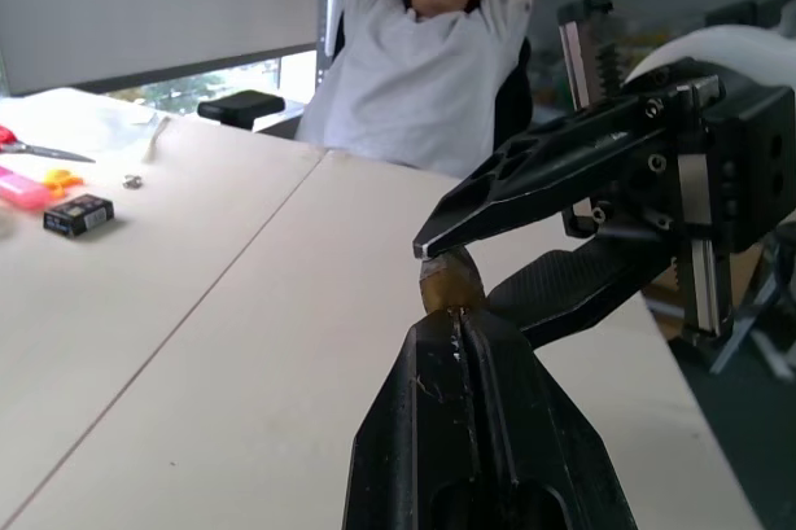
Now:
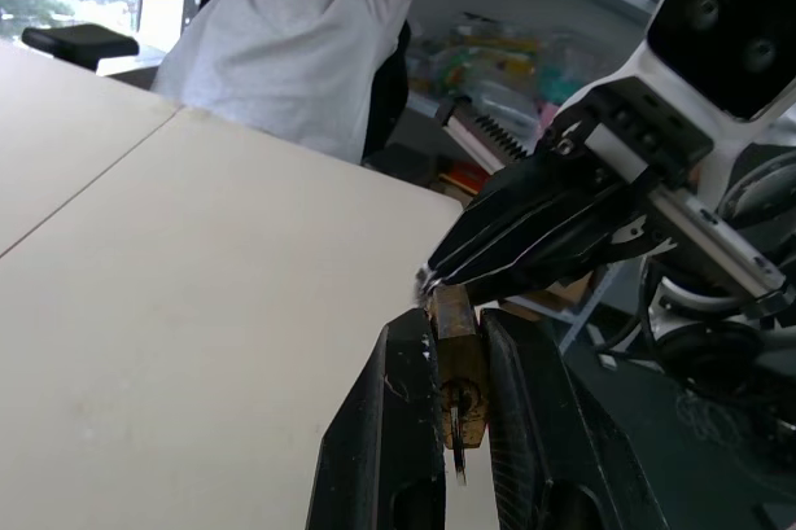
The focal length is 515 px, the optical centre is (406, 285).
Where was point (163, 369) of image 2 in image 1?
[338, 392]
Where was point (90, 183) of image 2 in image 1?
[259, 228]
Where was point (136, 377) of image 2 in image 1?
[316, 400]
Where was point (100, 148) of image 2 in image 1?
[264, 196]
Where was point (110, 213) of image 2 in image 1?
[279, 253]
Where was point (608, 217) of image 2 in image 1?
moved
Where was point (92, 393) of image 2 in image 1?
[282, 414]
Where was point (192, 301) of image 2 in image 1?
[355, 328]
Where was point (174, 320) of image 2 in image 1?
[342, 346]
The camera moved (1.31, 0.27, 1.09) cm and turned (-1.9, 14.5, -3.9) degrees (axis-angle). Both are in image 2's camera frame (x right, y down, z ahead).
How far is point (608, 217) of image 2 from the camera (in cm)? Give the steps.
In image 1: it moved, so can't triangulate
Depth ≈ 13.3 cm
